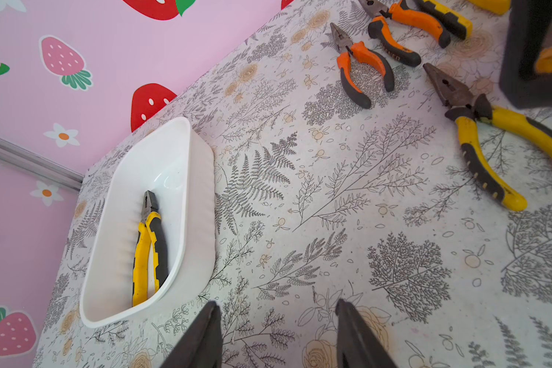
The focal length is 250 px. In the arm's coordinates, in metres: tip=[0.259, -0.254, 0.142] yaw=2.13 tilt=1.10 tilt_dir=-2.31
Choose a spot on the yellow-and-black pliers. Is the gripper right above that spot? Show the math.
Yellow-and-black pliers: pixel (469, 108)
Where the gripper would land: (363, 324)
Gap right in the image ≈ 0.119 m
Gap up in the image ≈ 0.149 m
Image right, in the arm's axes = (cos(yaw), sin(yaw)) = (cos(2.13), sin(2.13)) = (-0.531, 0.848)
Image up, in the arm's axes = (-sin(yaw), cos(yaw)) = (-0.848, -0.531)
Move = gap right × image right + gap up × image up = 0.119 × (-0.531, 0.848) + 0.149 × (-0.848, -0.531) = (-0.190, 0.022) m
Goal = tip + move = (0.259, -0.254) + (-0.190, 0.022) = (0.069, -0.232) m
Distance to move = √((-0.190)² + 0.022²) = 0.191 m
Lined up (within 0.02 m)? 0.191 ≥ 0.02, so no
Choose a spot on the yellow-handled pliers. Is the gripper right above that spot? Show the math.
Yellow-handled pliers: pixel (151, 240)
Where the gripper would land: (363, 324)
Gap right in the image ≈ -0.263 m
Gap up in the image ≈ 0.096 m
Image right, in the arm's axes = (cos(yaw), sin(yaw)) = (cos(2.13), sin(2.13)) = (-0.531, 0.848)
Image up, in the arm's axes = (-sin(yaw), cos(yaw)) = (-0.848, -0.531)
Move = gap right × image right + gap up × image up = -0.263 × (-0.531, 0.848) + 0.096 × (-0.848, -0.531) = (0.058, -0.274) m
Goal = tip + move = (0.259, -0.254) + (0.058, -0.274) = (0.317, -0.528) m
Distance to move = √(0.058² + (-0.274)²) = 0.280 m
Lined up (within 0.02 m)? 0.280 ≥ 0.02, so no
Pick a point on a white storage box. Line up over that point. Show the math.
White storage box: pixel (169, 163)
Where the gripper would land: (363, 324)
Gap right in the image ≈ -0.279 m
Gap up in the image ≈ 0.221 m
Image right, in the arm's axes = (cos(yaw), sin(yaw)) = (cos(2.13), sin(2.13)) = (-0.531, 0.848)
Image up, in the arm's axes = (-sin(yaw), cos(yaw)) = (-0.848, -0.531)
Move = gap right × image right + gap up × image up = -0.279 × (-0.531, 0.848) + 0.221 × (-0.848, -0.531) = (-0.039, -0.354) m
Goal = tip + move = (0.259, -0.254) + (-0.039, -0.354) = (0.220, -0.608) m
Distance to move = √((-0.039)² + (-0.354)²) = 0.356 m
Already lined up (within 0.02 m)? 0.356 ≥ 0.02, so no
